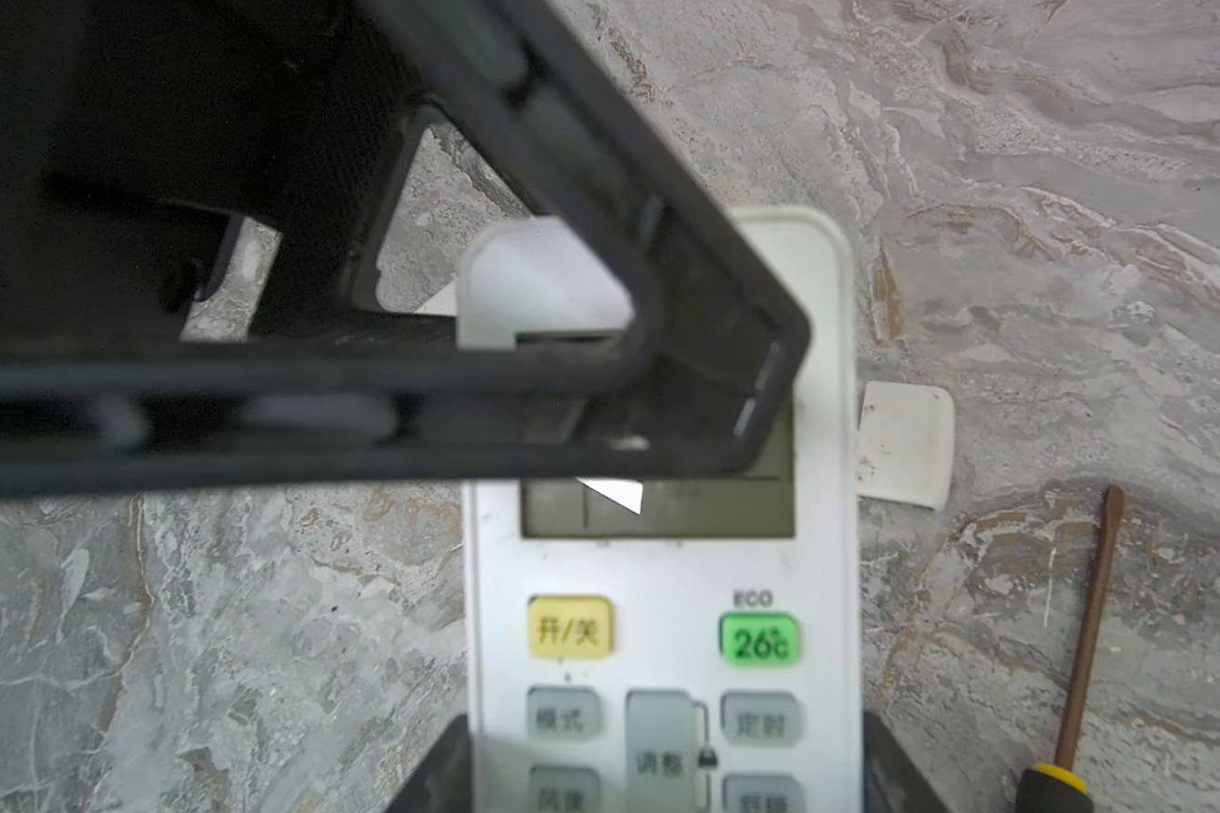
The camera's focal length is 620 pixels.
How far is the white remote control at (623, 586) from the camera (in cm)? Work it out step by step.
Real size ≈ 5.3 cm
Edges: (466, 589), (857, 582)
Apparent size = √((857 − 466)² + (589 − 582)²) = 391 px
Distance = focal length × real size / apparent size = 620 × 5.3 / 391 = 8.4 cm
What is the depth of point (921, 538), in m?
0.23
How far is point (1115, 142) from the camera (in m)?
0.30
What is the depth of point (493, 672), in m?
0.09
